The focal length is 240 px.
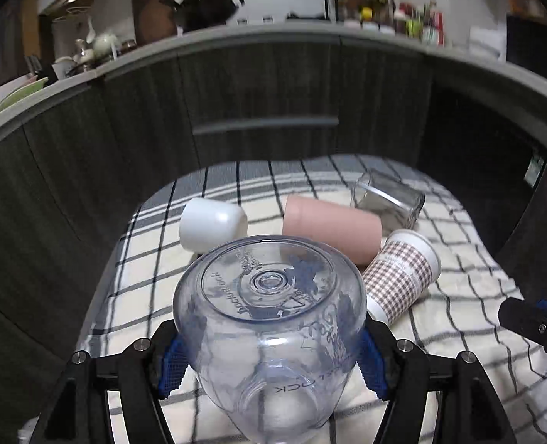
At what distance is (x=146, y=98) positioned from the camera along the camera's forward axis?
0.758m

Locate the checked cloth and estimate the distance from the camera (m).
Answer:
(459, 320), 0.190 m

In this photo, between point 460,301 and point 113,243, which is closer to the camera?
point 460,301

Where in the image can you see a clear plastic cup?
(270, 315)

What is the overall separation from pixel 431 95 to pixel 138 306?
1.144 metres

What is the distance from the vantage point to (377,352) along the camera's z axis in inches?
2.76

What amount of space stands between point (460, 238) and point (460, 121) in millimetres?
622

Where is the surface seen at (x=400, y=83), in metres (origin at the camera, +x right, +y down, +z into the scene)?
(0.509, -0.570, 0.741)

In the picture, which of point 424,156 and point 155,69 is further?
point 424,156

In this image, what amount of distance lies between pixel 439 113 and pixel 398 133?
220 millimetres

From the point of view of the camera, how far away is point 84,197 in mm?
673

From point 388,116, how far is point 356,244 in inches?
34.21

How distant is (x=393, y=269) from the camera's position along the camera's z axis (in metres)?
0.189

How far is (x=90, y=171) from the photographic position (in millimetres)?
705

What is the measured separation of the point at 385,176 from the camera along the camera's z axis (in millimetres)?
309

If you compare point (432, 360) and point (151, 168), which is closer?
point (432, 360)

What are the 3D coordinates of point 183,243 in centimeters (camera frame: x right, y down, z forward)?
(-10.2, 2.3, 25.7)

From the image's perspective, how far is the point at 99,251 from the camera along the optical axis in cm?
75.2

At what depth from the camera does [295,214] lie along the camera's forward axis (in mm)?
234
